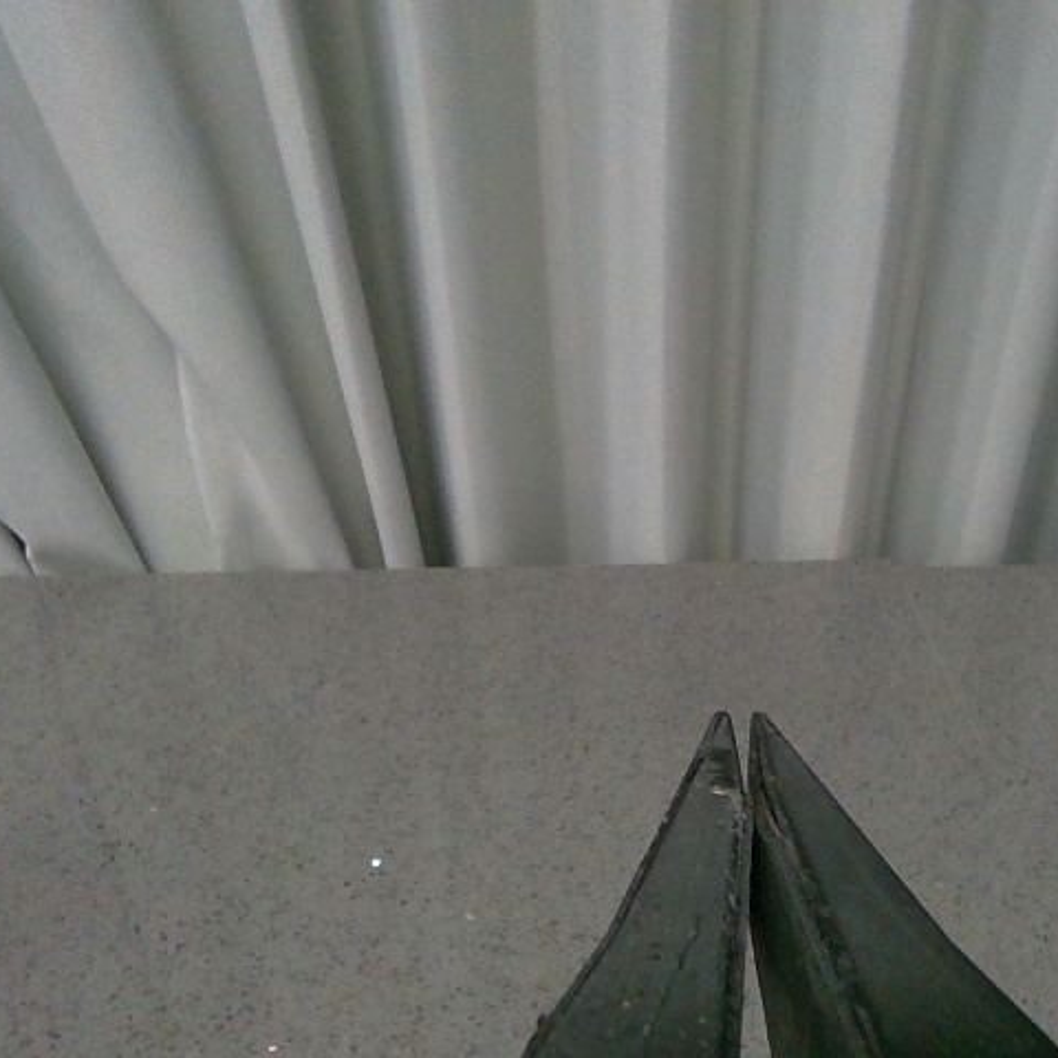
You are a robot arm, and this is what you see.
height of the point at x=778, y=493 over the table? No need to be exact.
0.04 m
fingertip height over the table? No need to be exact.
0.28 m
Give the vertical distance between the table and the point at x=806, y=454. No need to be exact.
0.08 m
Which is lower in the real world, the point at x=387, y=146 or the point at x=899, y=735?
the point at x=899, y=735
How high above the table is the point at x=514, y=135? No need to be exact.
0.29 m
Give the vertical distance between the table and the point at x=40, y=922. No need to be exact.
0.00 m
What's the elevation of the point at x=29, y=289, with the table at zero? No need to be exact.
0.21 m
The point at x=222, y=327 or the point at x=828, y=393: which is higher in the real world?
the point at x=222, y=327
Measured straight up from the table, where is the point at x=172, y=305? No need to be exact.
0.21 m
